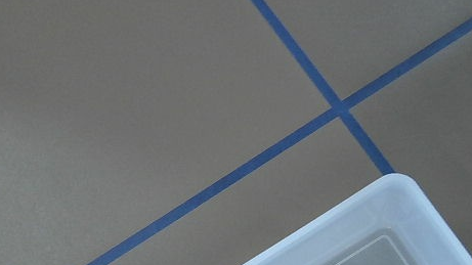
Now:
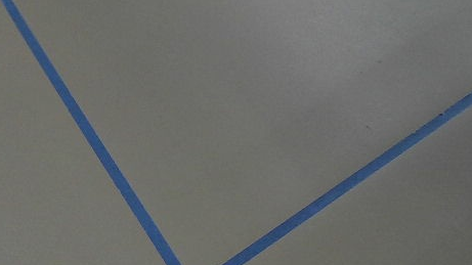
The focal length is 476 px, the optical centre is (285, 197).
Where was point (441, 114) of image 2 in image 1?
out of view
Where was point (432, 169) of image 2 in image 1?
out of view
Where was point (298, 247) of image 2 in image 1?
[441, 68]
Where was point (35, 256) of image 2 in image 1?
[196, 78]
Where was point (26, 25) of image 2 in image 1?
out of view
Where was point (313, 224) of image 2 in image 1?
[456, 47]
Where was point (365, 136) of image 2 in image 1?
out of view
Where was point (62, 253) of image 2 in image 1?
[220, 75]
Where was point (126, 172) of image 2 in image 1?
[273, 4]
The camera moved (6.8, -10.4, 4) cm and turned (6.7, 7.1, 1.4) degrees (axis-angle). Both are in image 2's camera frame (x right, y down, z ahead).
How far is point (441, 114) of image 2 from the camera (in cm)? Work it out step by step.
Same point in image 1: out of view, so can't triangulate
Depth by eye ≈ 42.6 cm
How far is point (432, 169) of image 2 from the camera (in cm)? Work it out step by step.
Same point in image 1: out of view, so can't triangulate
Depth by eye ≈ 40.7 cm
